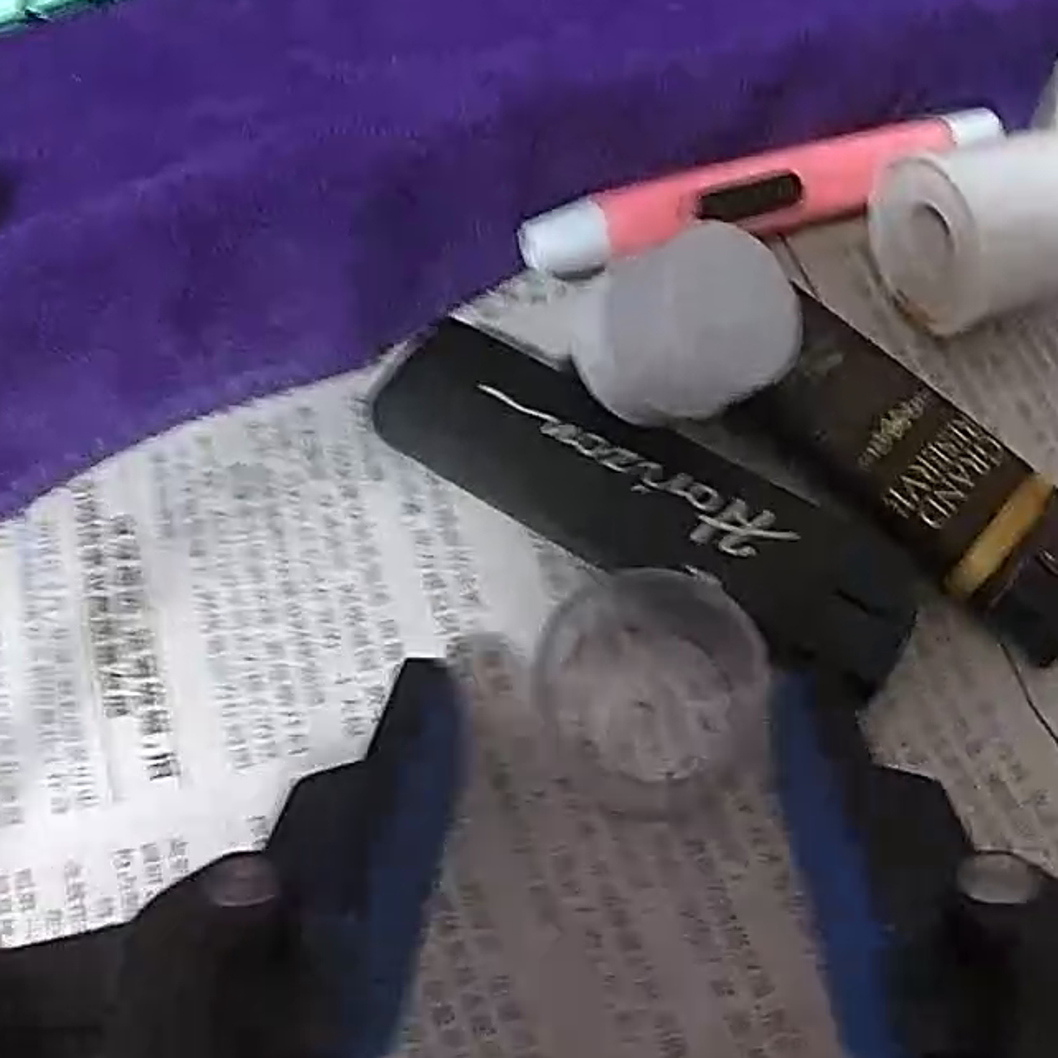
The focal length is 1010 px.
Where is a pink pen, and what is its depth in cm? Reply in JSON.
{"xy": [765, 195], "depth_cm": 15.4}
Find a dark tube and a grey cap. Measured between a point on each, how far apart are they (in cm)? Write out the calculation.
Dark tube: at (938, 475), depth ~ 13.7 cm
Grey cap: at (689, 323), depth ~ 12.6 cm
Difference across the image ~ 4.1 cm
Depth difference = 13.7 - 12.6 = 1.1 cm
Total distance = sqrt(difference across the image**2 + depth difference**2) = sqrt(4.1**2 + 1.1**2) = 4.2 cm
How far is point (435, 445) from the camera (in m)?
0.138
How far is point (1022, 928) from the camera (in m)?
0.068
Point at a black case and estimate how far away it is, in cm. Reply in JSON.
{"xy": [631, 516], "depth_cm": 13.1}
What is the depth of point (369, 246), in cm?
13.9
